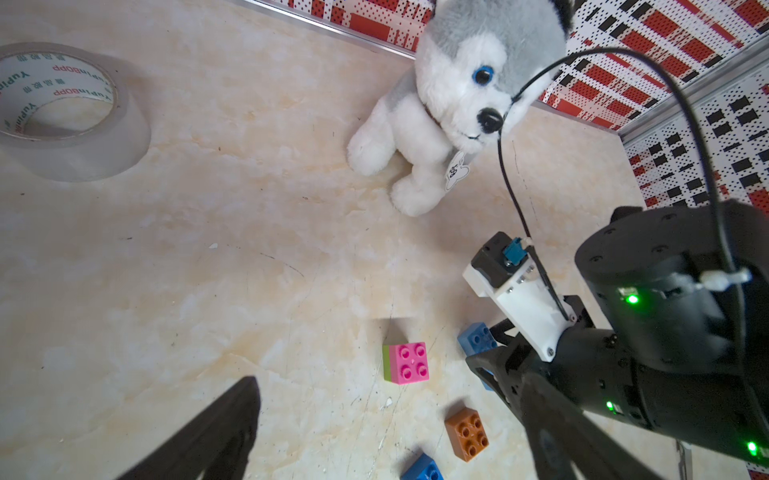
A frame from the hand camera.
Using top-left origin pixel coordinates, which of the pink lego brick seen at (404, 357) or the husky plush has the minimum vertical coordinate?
The husky plush.
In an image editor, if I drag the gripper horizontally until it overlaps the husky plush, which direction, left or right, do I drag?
Right.
